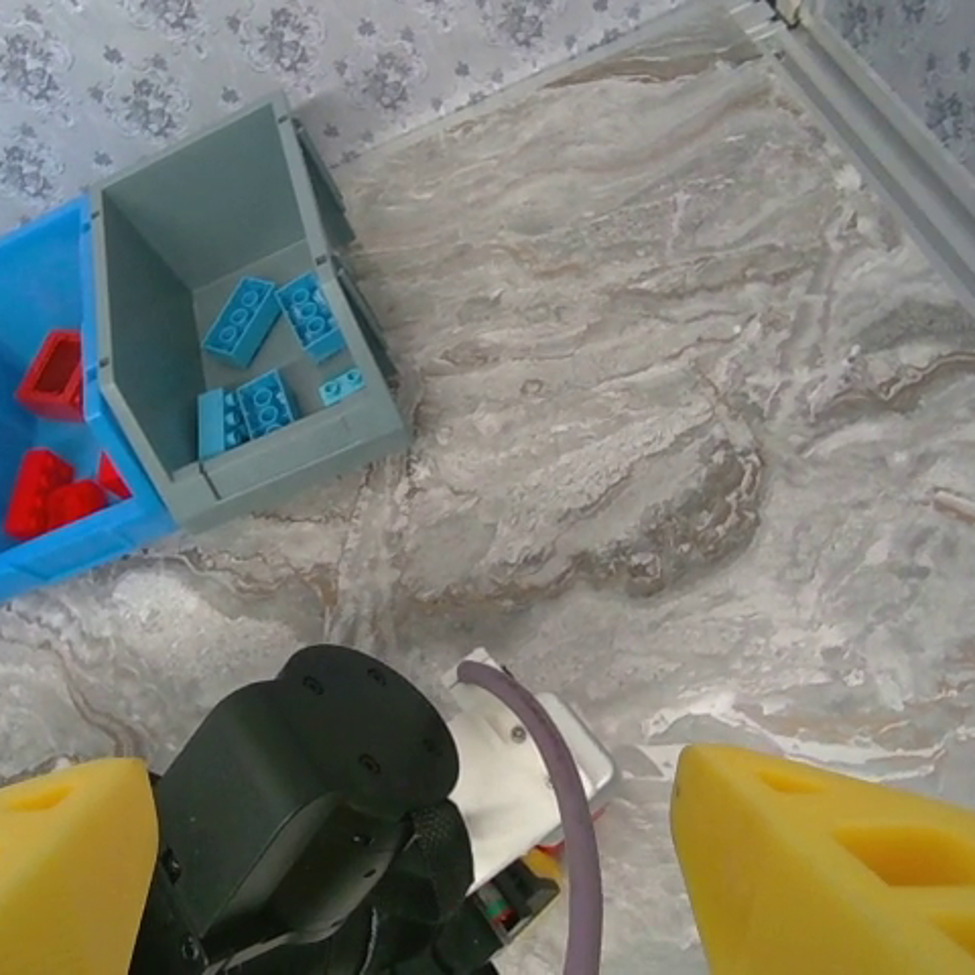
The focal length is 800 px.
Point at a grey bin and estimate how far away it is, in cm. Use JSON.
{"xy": [240, 202], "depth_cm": 57.9}
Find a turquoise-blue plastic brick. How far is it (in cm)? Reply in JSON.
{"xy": [248, 315], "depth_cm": 57.2}
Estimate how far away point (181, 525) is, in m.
0.483
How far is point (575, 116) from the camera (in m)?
0.587
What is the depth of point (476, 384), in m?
0.510
